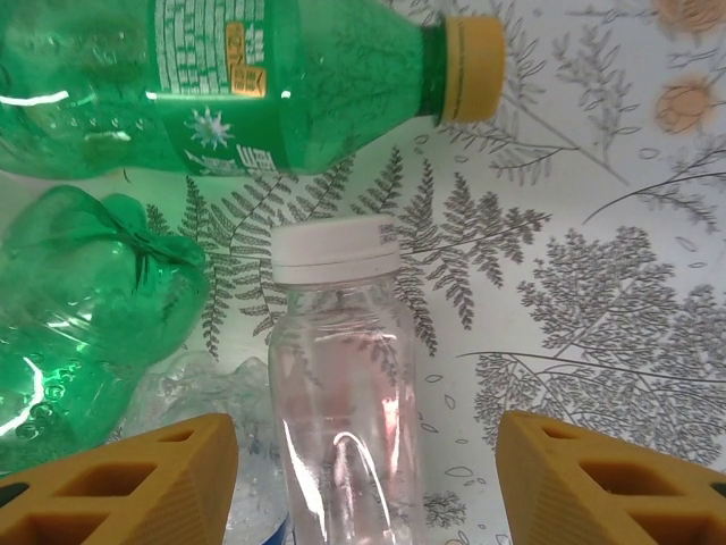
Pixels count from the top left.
### How far across, left or right, is the green bottle at x=104, y=295 from the jaws? Roughly is fine.
left 7 centimeters

### How far away along the pointing direction is the green bottle at x=104, y=295 from the gripper fingertips? Roughly is fine.
4 centimeters

